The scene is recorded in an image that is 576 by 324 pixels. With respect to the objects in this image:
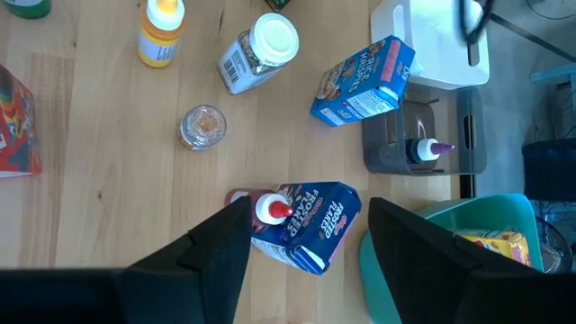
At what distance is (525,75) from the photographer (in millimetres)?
2660

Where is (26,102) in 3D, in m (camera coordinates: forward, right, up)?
(0.236, -0.212, 0.048)

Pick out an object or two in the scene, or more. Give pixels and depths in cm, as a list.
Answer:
- blue cereal box (314,224): 24.8 cm

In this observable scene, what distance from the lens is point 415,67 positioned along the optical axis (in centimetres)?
40.9

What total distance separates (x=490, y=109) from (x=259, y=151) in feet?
8.525

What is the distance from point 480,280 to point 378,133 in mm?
378

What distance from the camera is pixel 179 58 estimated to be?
0.323 meters

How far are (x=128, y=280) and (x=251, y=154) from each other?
32.1 centimetres

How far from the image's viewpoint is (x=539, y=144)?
2449mm

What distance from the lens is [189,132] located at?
274 mm

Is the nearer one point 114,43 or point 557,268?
point 114,43

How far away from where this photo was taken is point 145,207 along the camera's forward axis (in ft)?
0.968

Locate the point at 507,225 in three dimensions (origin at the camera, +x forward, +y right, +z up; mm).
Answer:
(470, 355, -105)

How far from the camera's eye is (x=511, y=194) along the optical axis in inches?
17.28

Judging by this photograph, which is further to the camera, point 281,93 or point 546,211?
point 546,211

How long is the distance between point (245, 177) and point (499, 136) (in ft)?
8.786

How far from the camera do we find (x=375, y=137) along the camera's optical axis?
0.422 metres

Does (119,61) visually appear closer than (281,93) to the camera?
Yes
